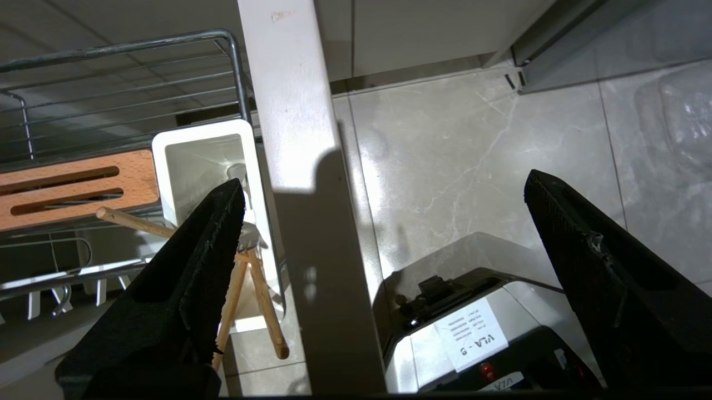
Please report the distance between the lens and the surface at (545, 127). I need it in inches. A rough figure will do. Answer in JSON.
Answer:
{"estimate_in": 34}
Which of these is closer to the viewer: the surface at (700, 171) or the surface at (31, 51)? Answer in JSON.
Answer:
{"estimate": "surface at (31, 51)"}
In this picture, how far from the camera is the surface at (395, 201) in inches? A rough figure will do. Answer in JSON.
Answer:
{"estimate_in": 34}
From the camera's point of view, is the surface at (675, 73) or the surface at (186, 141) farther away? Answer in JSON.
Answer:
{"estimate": "surface at (675, 73)"}
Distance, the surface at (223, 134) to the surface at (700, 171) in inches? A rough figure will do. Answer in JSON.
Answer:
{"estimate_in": 41}
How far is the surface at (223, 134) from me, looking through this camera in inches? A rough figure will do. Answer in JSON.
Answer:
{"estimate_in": 12}
